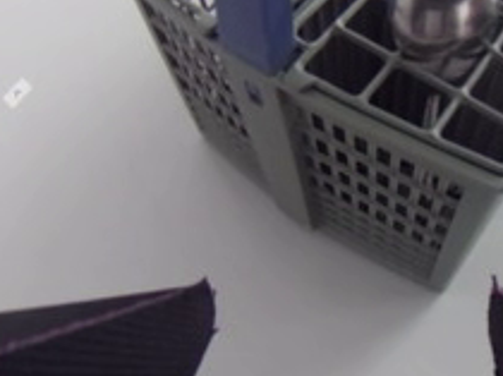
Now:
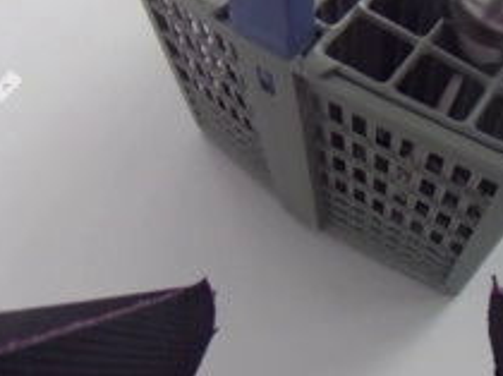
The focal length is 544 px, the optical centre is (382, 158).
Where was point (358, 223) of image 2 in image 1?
[347, 223]
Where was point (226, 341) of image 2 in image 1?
[226, 339]
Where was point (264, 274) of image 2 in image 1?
[261, 271]
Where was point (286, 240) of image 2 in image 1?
[282, 239]
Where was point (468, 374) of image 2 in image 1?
[455, 367]
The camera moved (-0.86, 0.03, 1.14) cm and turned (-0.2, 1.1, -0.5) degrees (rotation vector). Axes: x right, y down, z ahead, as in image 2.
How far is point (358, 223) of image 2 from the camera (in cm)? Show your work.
Same point in image 1: (347, 223)
Lens distortion: small
With the camera's turn undone = (347, 223) rotated by (0.2, -1.1, 0.5) degrees = (336, 221)
Disparity in x = 336 - 358 = -22 px
Pixels from centre = 336 - 382 = -46 px
Depth = (focal length × move right - pixels from centre × move ahead) / disparity = (544 × (-0.86) - (-46) × 1.14) / (-22) = (-467.84 - (-52.44)) / (-22) = -415.4 / (-22) = 18.9 cm
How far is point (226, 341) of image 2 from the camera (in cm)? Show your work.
Same point in image 1: (226, 339)
Lens distortion: too large to triangulate
Depth by eye ≈ 20.4 cm
